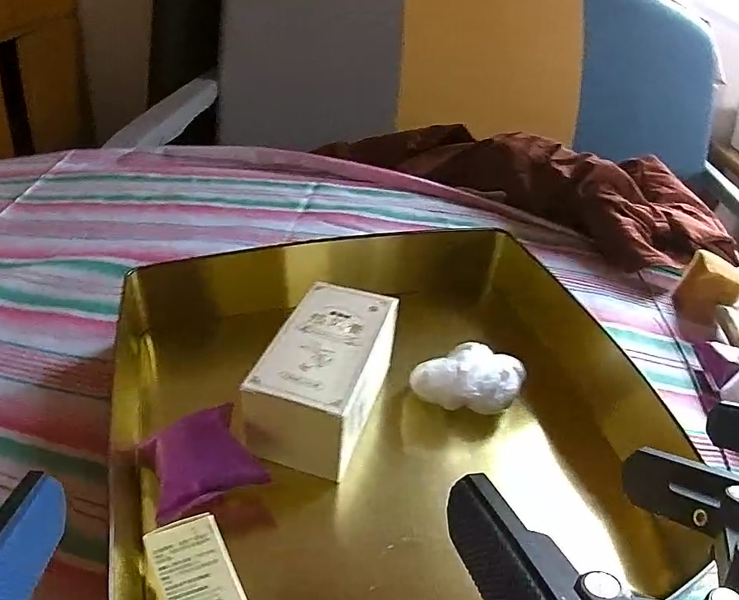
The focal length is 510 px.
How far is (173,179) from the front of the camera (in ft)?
1.681

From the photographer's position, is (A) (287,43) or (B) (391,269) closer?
(B) (391,269)

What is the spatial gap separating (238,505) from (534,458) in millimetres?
166

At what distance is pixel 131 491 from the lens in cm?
19.6

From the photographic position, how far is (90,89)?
1.187 m

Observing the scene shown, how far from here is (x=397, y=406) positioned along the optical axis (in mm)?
290

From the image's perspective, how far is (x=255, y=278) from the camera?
32.9cm

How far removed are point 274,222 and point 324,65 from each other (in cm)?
61.3

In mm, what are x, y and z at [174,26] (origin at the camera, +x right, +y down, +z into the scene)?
(-401, -627, 959)

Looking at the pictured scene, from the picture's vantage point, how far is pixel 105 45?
112.4 cm

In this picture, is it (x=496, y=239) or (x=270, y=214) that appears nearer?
(x=496, y=239)

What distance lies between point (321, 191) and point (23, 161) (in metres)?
0.425

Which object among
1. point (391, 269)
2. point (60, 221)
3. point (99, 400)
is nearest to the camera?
point (99, 400)

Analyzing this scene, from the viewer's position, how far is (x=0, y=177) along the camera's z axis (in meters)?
0.514

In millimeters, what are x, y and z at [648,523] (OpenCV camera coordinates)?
(168, 120, 239)

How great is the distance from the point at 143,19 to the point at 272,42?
484 mm

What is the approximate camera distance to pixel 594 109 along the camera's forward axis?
0.949 m

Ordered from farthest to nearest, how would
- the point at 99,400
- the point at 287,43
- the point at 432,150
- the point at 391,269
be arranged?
1. the point at 287,43
2. the point at 432,150
3. the point at 391,269
4. the point at 99,400

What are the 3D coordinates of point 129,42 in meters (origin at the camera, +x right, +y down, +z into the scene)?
(-0.601, -0.712, 1.122)

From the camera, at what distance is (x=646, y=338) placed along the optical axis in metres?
0.381

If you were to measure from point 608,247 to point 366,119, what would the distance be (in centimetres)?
63.6

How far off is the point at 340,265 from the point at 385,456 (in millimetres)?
140

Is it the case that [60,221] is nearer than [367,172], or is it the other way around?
[60,221]
